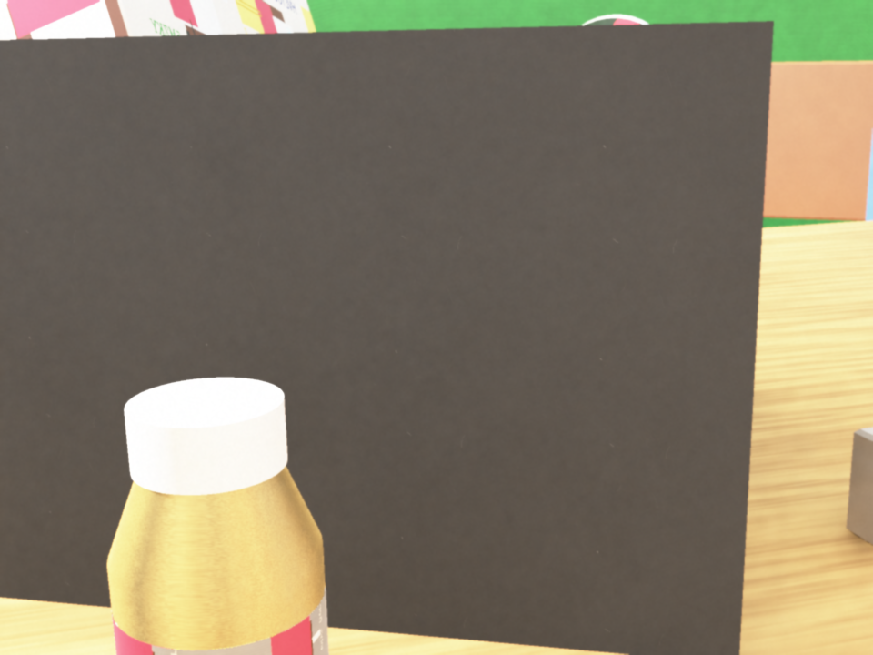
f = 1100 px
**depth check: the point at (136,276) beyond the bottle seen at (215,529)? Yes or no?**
yes

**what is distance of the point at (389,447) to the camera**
The depth is 0.307 m.

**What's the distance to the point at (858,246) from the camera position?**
Its depth is about 0.882 m.

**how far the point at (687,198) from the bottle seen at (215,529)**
Looks like 0.143 m.

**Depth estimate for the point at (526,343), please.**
It's about 0.291 m away.

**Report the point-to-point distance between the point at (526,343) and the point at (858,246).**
Estimated: 0.673 m.

